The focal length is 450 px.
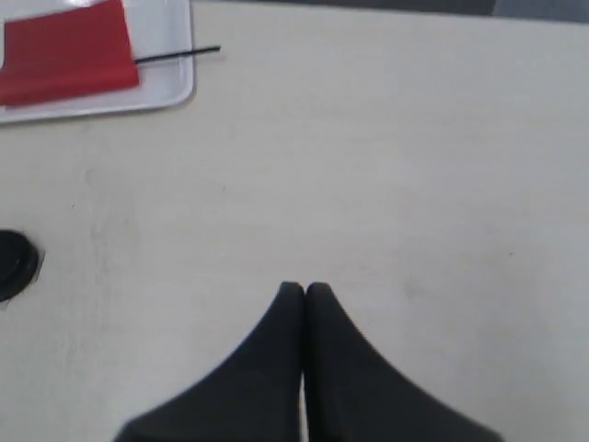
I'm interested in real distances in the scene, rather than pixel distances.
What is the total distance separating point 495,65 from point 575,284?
28.7 centimetres

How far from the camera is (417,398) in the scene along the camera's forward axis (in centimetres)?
6.7

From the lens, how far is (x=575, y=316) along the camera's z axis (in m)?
0.41

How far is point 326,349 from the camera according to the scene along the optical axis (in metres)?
0.08

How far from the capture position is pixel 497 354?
0.40 meters

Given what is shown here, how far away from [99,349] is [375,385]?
367 millimetres

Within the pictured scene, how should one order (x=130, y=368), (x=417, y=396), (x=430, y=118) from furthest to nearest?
(x=430, y=118)
(x=130, y=368)
(x=417, y=396)

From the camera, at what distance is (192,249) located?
430mm

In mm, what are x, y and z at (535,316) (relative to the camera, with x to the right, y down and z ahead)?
(218, 103, 413)

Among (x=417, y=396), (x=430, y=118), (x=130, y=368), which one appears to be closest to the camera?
(x=417, y=396)

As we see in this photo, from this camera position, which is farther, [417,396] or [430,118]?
[430,118]

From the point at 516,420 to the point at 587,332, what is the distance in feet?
0.36

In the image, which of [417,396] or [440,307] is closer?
[417,396]

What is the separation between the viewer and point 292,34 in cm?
58.4

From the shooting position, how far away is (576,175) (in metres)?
0.49

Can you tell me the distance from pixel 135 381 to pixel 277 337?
32.8cm

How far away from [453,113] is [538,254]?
0.603 ft

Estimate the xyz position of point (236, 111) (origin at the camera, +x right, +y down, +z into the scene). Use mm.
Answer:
(-64, -103, 517)

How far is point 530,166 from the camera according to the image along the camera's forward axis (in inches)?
19.62

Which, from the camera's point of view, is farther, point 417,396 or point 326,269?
point 326,269

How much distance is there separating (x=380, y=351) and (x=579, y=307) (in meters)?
0.19

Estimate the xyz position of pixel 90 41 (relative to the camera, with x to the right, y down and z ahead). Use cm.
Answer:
(-23.6, -18.7, 53.4)

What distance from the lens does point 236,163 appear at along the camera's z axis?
482mm
